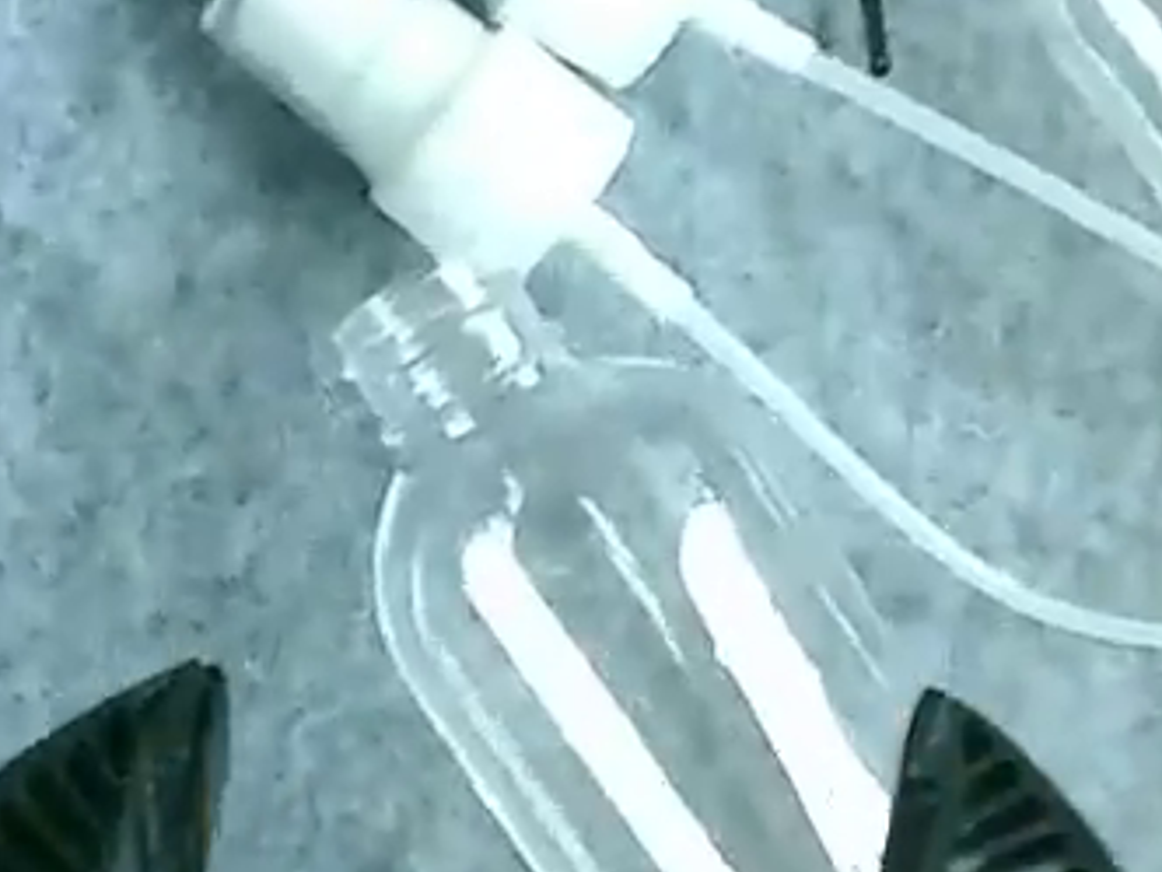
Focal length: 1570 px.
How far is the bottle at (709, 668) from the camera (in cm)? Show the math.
Actual size ≈ 5.0 cm
Edges: (497, 815), (849, 573)
Apparent size = sqrt((849 - 497)^2 + (815 - 573)^2) = 427 px
Distance from the camera = focal length * actual size / apparent size = 1570 * 5.0 / 427 = 18.4 cm
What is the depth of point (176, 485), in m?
0.16
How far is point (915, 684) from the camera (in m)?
0.19
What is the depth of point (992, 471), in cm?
19.0
